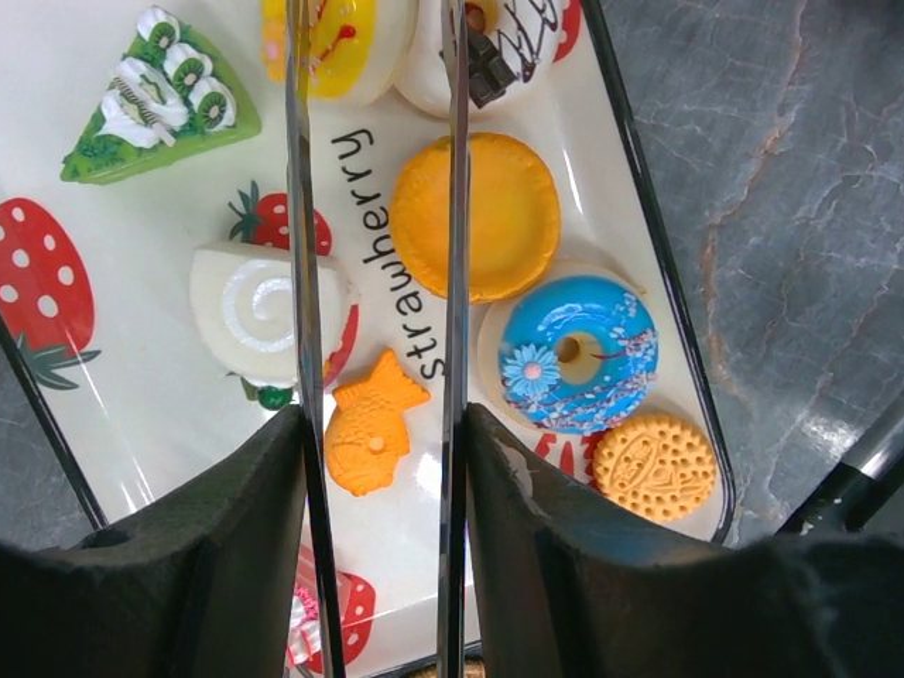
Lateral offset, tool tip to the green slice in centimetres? 10.0 cm to the left.
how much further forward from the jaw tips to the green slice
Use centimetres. Roughly 10.9 cm.
